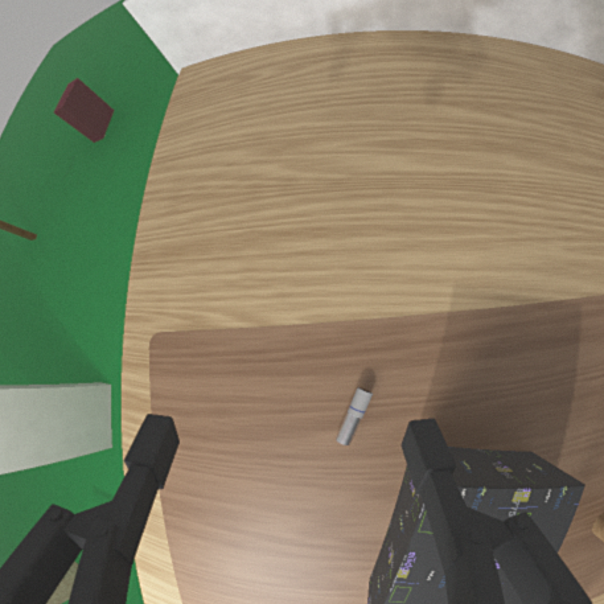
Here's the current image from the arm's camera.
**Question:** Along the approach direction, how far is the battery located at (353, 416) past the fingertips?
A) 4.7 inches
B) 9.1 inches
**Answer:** A

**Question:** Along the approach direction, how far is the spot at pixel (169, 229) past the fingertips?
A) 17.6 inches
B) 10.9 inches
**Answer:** B

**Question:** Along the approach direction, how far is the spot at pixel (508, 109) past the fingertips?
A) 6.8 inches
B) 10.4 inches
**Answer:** B

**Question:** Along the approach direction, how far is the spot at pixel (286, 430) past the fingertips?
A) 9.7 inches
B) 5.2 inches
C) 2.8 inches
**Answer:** B

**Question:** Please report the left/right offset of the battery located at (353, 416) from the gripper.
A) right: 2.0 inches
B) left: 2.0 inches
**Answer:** A

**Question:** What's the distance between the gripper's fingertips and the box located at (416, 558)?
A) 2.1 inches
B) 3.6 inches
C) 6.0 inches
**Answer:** C

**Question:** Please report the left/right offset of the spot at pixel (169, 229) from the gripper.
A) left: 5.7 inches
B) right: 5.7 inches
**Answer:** A

